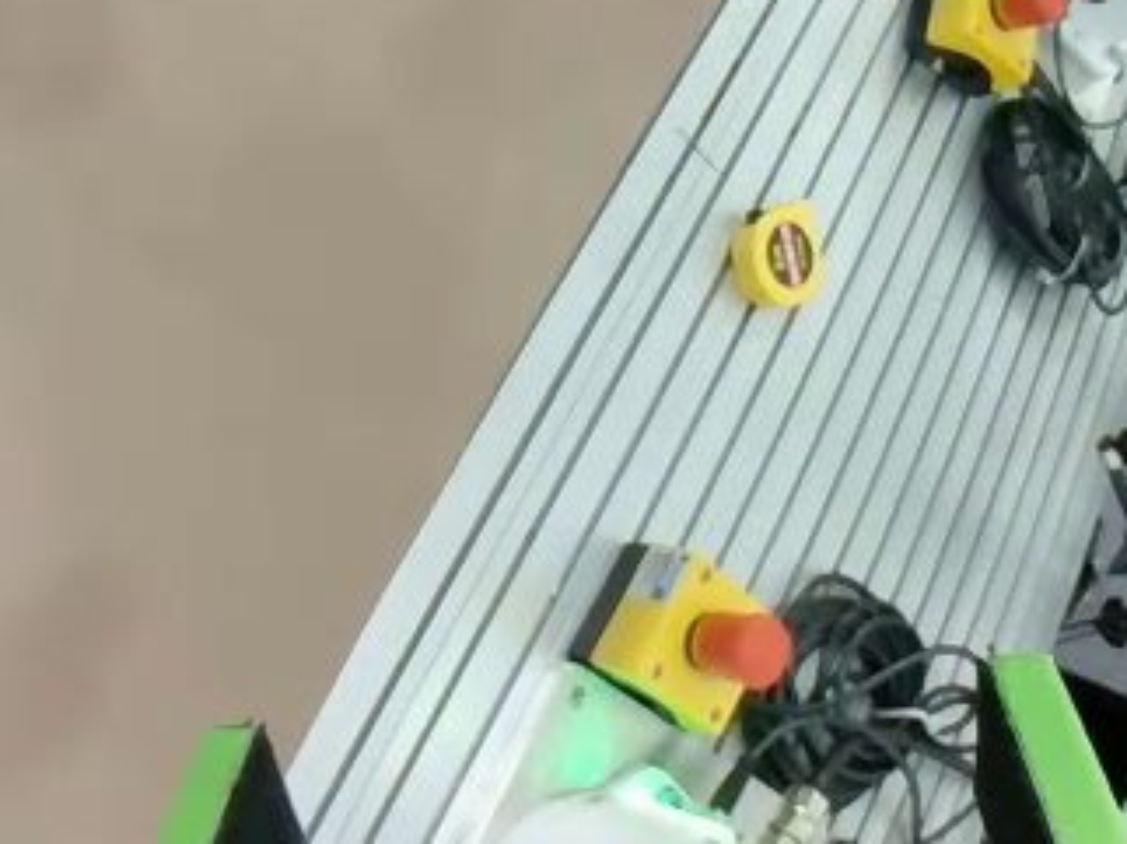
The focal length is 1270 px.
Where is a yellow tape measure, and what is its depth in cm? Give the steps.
Location: (775, 246)
Edges: (777, 204), (777, 306)
Apparent size = 306 - 204 = 102 px
Real size: about 6.0 cm
Depth = focal length * real size / apparent size = 1270 * 6.0 / 102 = 74.7 cm
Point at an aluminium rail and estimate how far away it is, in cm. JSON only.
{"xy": [887, 306], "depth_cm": 83.2}
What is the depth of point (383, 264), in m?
0.446
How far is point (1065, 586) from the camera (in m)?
0.951
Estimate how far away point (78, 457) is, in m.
0.374
